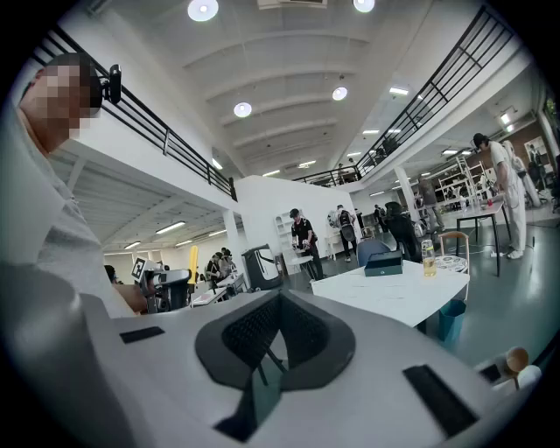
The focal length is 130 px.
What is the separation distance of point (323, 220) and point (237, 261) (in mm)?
2949

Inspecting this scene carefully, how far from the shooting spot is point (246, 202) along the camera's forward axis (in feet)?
14.704

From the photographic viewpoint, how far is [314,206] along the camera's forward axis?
169.85 inches

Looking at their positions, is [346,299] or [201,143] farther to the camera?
[201,143]

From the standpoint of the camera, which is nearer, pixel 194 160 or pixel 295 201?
pixel 194 160

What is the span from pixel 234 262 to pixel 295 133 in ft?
21.263

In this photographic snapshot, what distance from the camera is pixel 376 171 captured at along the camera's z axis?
4390mm

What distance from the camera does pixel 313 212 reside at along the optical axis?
4.306 m

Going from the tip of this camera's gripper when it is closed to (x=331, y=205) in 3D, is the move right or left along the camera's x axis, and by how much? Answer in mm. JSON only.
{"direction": "right", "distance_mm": 1712}

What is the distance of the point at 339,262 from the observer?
11.564ft

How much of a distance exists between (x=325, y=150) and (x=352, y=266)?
7.581m

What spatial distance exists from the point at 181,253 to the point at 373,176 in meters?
10.073

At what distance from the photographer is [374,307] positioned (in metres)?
0.443

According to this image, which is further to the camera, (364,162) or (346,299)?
(364,162)

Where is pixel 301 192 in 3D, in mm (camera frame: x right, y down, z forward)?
(690, -1071, 4356)

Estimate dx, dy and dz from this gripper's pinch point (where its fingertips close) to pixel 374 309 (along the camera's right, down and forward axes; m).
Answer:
(0.402, 0.307, 0.328)

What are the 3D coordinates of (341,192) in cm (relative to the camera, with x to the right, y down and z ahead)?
(212.0, -110.9, 431.2)

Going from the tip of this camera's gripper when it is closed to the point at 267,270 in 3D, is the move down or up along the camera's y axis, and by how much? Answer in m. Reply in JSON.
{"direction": "down", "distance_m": 1.053}

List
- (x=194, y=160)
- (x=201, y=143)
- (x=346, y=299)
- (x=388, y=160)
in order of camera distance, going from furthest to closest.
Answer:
(x=388, y=160) → (x=201, y=143) → (x=194, y=160) → (x=346, y=299)

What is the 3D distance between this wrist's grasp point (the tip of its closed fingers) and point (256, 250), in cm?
308.2

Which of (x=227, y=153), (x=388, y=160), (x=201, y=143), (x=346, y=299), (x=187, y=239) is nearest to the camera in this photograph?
(x=346, y=299)

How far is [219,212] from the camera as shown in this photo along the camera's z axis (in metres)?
4.148

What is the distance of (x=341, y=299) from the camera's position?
0.609 meters

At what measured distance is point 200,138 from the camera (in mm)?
3135

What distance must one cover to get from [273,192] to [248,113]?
2620 millimetres

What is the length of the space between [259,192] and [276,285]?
3040mm

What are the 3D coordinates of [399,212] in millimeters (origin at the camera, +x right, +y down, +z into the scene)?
(1427, -151, 1275)
